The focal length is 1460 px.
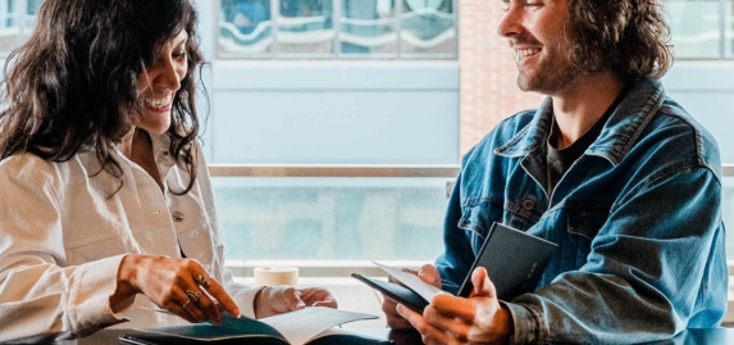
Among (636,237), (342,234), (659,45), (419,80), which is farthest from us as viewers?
(419,80)

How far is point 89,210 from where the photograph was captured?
8.31ft

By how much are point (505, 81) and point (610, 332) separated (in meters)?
5.13

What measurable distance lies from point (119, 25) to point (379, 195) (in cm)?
308

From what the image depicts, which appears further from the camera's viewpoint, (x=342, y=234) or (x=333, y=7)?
(x=333, y=7)

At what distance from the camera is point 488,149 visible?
2888 millimetres

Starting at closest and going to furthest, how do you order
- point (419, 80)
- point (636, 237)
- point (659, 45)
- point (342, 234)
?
point (636, 237) → point (659, 45) → point (342, 234) → point (419, 80)

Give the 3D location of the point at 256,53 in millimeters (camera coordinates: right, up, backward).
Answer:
(-564, 609, -7457)

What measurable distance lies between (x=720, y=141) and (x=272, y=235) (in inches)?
96.2

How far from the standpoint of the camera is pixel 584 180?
256 centimetres

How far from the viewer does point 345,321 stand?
7.55 feet

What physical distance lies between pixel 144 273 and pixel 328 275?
3515 millimetres

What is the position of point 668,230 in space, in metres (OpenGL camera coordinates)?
(0.49, -0.09, -2.42)

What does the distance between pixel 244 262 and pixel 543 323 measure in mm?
3629

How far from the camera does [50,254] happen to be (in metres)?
2.41

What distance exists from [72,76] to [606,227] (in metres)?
0.96

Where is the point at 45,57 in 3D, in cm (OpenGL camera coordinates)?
(-57, 21, -260)

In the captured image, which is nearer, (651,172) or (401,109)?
(651,172)

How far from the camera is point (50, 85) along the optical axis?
8.44 feet

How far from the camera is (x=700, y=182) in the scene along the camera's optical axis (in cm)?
245

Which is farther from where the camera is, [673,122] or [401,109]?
[401,109]

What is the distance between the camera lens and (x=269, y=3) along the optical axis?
292 inches

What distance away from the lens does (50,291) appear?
2.26 m
